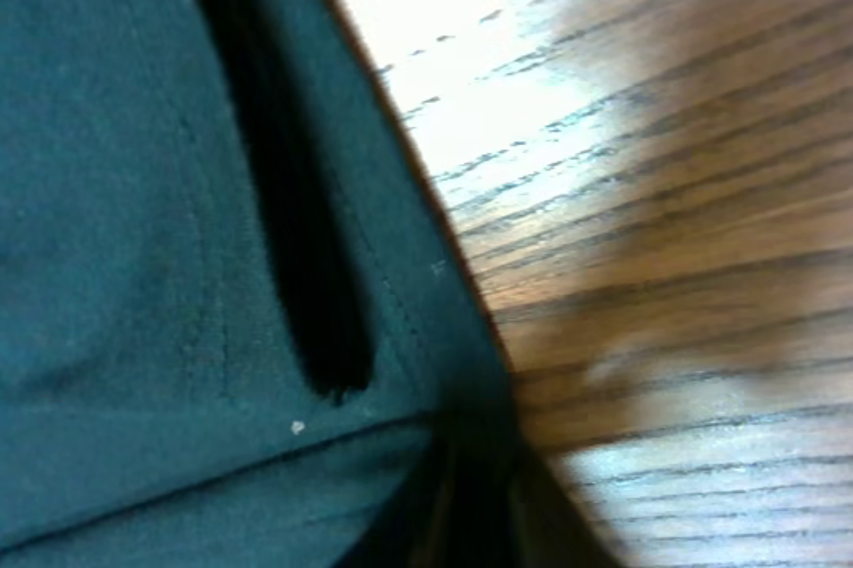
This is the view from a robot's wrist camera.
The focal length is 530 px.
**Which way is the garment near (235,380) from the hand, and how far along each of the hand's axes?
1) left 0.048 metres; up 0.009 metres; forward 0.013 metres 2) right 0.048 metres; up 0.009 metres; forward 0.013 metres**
1

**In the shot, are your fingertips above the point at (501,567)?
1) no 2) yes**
2

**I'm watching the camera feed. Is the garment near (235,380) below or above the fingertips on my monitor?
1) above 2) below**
1

